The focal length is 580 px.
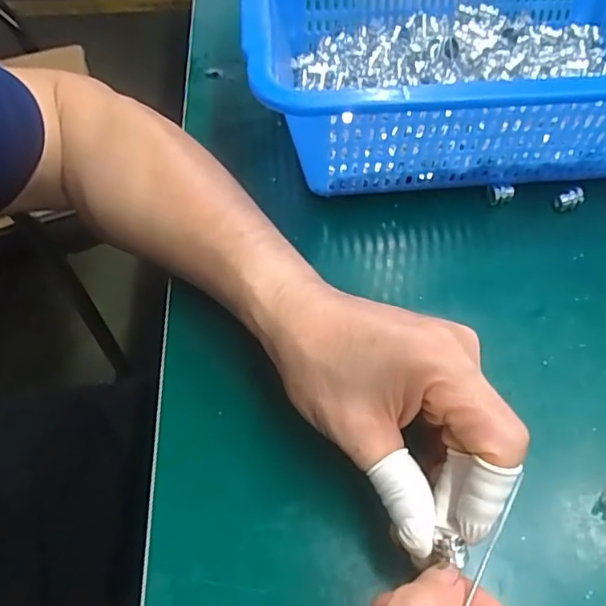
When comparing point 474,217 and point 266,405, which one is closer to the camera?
point 266,405

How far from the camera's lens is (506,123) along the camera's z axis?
1.143 ft

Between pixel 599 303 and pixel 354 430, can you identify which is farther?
pixel 599 303

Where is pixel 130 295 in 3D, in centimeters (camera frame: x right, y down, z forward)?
(-39.5, -1.4, 136.5)

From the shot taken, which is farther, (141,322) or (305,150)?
(141,322)

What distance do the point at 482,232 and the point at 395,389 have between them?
0.208m

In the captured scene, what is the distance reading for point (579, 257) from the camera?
37.0 cm

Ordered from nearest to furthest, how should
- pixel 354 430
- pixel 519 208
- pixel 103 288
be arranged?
pixel 354 430, pixel 519 208, pixel 103 288

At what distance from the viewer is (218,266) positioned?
0.958ft

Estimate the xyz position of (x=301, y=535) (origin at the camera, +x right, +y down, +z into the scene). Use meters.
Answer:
(-0.001, 0.108, 0.261)

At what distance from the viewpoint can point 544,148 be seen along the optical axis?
378 mm

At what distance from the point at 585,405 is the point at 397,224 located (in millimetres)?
174

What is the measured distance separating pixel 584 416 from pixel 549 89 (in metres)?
0.175

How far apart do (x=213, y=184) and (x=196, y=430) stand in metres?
0.133

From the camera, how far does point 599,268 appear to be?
0.363 m

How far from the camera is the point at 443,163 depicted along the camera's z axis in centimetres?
37.9

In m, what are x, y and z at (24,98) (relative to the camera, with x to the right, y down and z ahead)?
(-0.151, -0.110, 0.338)

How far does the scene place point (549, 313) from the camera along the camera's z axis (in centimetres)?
34.7

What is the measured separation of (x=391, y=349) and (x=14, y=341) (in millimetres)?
954

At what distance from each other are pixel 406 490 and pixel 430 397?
1.62 inches

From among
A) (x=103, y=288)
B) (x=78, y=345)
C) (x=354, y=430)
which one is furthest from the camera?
(x=103, y=288)

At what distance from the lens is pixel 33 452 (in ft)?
1.612

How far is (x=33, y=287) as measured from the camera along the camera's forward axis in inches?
38.50
